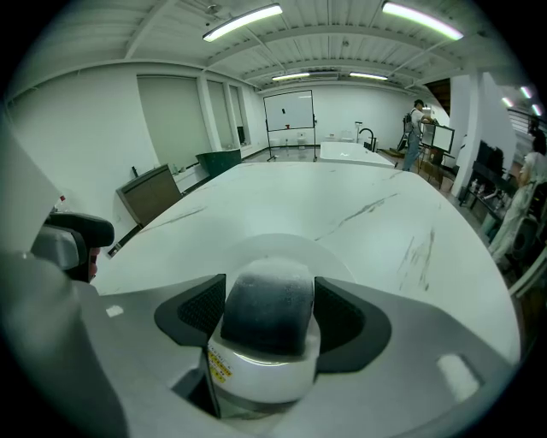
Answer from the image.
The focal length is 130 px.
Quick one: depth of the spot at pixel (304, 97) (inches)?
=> 92.0
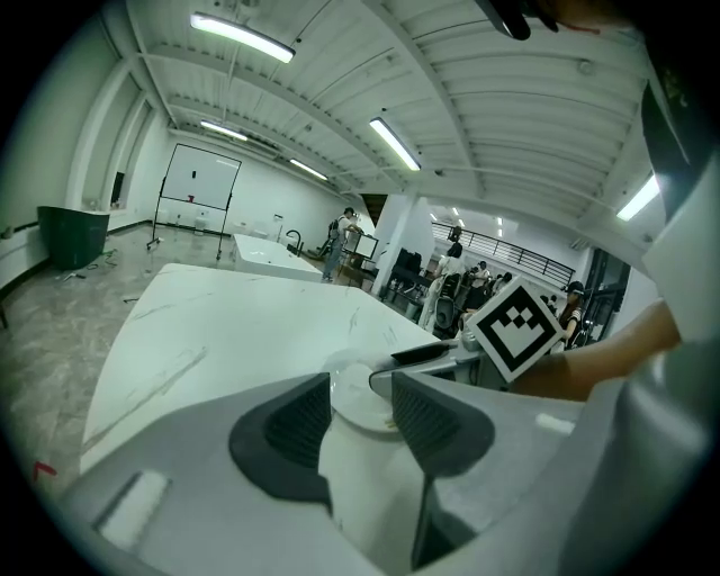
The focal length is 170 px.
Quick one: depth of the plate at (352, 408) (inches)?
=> 7.0
